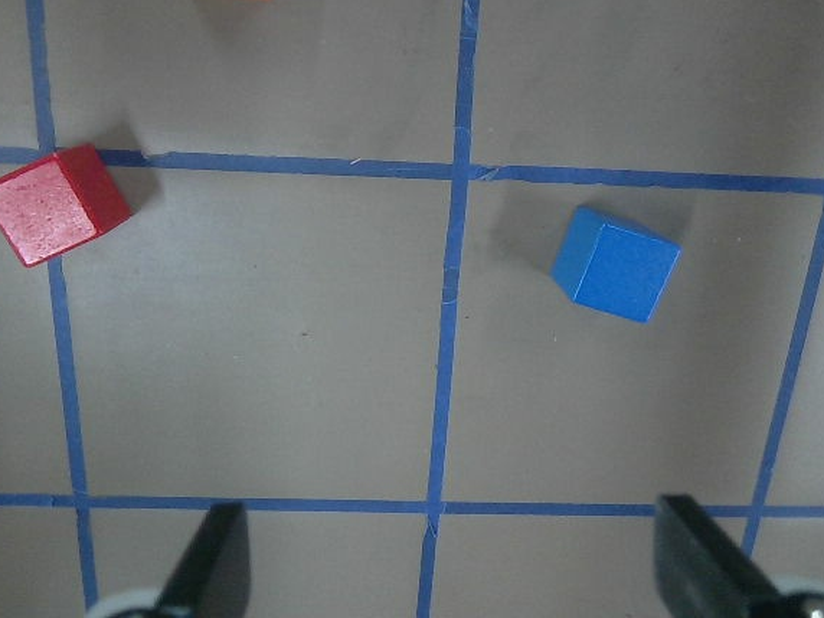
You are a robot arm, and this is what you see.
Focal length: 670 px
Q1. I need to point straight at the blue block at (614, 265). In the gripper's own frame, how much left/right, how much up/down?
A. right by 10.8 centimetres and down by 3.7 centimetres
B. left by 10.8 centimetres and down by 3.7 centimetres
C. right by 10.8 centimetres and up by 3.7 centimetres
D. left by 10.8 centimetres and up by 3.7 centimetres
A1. C

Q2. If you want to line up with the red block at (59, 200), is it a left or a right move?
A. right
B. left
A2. B

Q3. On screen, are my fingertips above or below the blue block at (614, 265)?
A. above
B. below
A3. B

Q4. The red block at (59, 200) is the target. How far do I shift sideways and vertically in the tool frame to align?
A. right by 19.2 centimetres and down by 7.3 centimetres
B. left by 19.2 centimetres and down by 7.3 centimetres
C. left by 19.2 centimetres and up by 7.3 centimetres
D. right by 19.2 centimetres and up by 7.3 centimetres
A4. C

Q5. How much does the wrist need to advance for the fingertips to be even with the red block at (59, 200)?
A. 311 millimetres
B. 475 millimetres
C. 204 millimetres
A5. C

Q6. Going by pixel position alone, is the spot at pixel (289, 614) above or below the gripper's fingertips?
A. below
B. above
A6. A

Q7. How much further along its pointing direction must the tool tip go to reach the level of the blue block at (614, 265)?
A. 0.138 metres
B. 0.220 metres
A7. B

